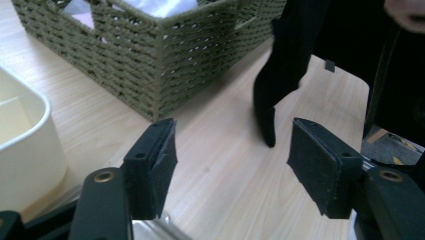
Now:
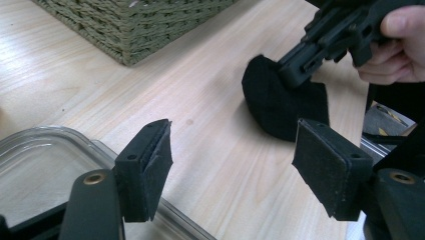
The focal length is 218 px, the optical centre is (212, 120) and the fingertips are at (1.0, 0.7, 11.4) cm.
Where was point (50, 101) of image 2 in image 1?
[100, 156]
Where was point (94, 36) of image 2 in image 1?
[131, 100]
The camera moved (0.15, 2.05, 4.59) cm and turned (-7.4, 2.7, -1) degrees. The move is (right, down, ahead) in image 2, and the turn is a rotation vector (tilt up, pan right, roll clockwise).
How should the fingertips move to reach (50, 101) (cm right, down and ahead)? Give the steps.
In image 1: (100, 156)
Lens distortion: small
With the camera's turn undone = (100, 156) rotated by (7.4, -2.7, 1) degrees = (88, 126)
Disparity in x = 88 - 50 = 38 px
Pixels from centre = 88 - 212 = -124 px
Depth = (focal length × move right - pixels from centre × move ahead) / disparity = (218 × 0.15 - (-124) × 4.59) / 38 = (32.7 - (-569.16)) / 38 = 601.86 / 38 = 15.8 cm
Right of the camera ≈ -11.9 cm
Down from the camera ≈ -1.4 cm
Offset = (right, down, depth) - fingertips = (-11.9, -1.4, 15.8) - (1.0, 0.7, 11.4) = (-12.9, -2.1, 4.4) cm
Would the fingertips close on that exact spot? no
